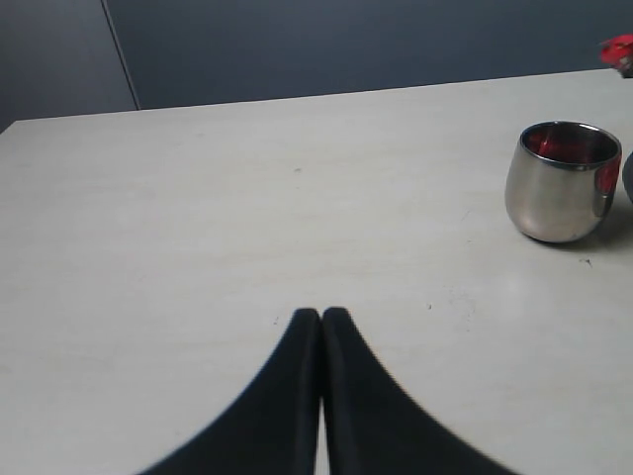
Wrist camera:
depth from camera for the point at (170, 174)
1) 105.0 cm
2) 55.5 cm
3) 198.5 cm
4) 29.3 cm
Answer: 2)
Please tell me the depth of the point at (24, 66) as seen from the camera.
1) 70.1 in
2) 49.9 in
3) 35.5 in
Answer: 3)
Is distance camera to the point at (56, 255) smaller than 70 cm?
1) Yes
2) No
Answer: 1)
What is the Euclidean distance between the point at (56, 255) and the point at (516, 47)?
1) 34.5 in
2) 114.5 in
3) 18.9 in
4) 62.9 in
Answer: 1)
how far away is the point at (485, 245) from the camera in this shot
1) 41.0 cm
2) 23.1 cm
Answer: 1)
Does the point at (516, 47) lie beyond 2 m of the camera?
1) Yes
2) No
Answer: 2)
